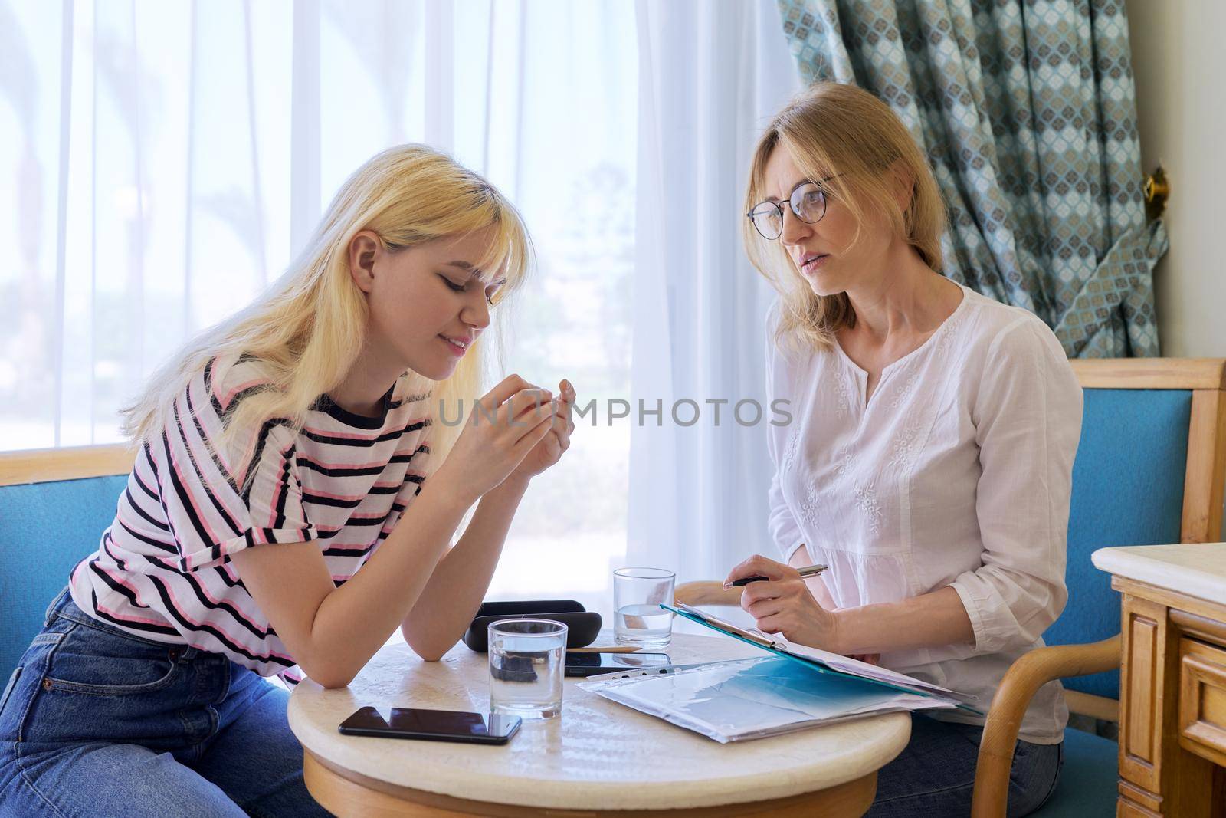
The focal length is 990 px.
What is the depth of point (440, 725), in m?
1.023
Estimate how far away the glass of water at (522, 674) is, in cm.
106.3
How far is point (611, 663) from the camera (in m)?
1.326
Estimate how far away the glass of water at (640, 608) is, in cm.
135.6
